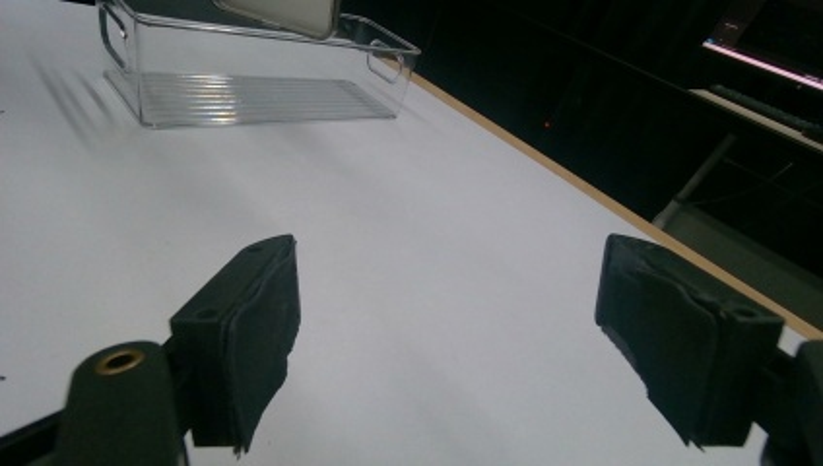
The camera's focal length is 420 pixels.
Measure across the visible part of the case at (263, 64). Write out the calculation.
Real size: about 26.7 cm
Edges: (107, 64), (414, 64)
Size in pixels = 414 - 107 = 307 px
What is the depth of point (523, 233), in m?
0.348
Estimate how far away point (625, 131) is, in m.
1.607
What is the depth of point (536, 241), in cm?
34.6
